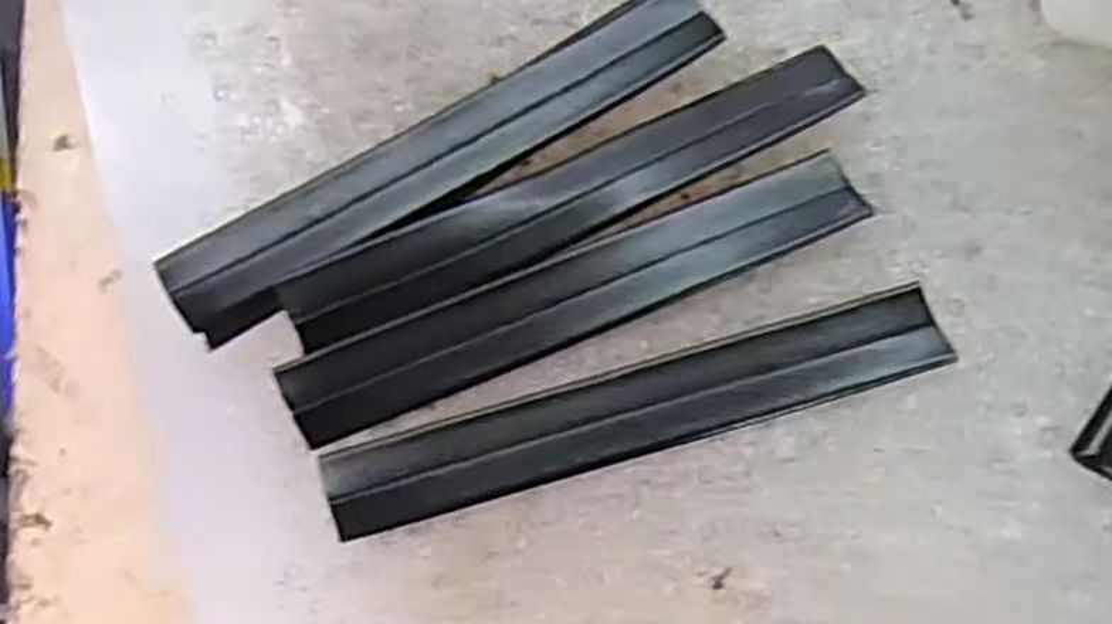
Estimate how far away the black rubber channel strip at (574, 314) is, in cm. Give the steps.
Edge pixels: (291, 412), (850, 185)
Real size: about 11.4 cm
Size in the image = sqrt((850 - 291)^2 + (412 - 185)^2) = 603 px
Focal length: about 990 px
Distance from the camera = focal length * real size / size in the image = 990 * 11.4 / 603 = 18.7 cm
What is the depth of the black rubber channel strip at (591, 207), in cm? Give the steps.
Edge pixels: (299, 337), (839, 67)
Real size: about 11.6 cm
Size in the image = sqrt((839 - 299)^2 + (337 - 67)^2) = 604 px
Distance from the camera = focal length * real size / size in the image = 990 * 11.6 / 604 = 19.0 cm
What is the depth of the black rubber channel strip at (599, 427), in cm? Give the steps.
Edge pixels: (327, 499), (935, 324)
Real size: about 11.6 cm
Size in the image = sqrt((935 - 327)^2 + (499 - 324)^2) = 633 px
Distance from the camera = focal length * real size / size in the image = 990 * 11.6 / 633 = 18.1 cm
